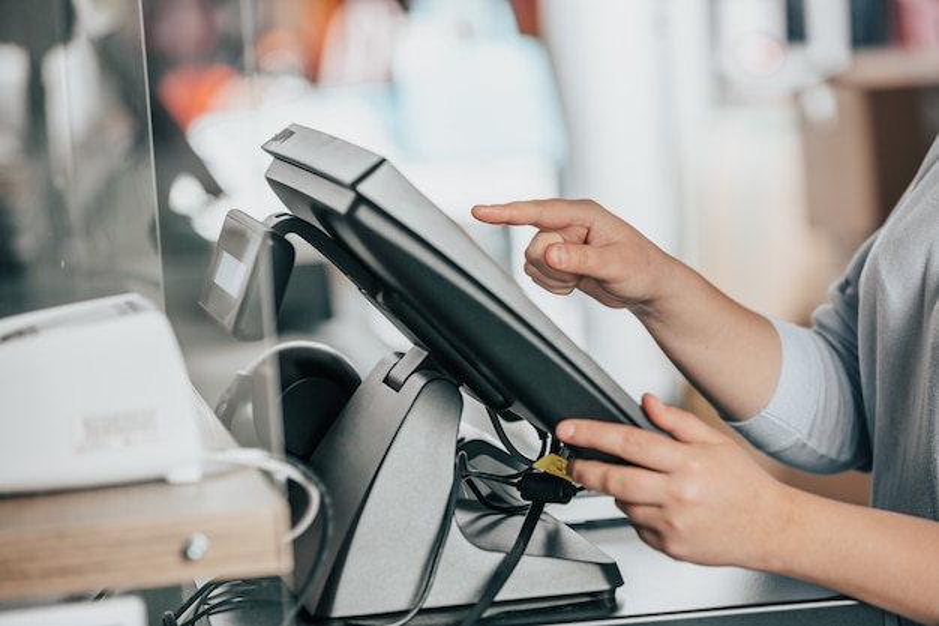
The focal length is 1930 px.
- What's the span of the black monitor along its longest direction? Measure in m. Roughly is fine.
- 0.3 m
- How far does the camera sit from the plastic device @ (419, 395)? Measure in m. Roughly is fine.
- 1.4 m
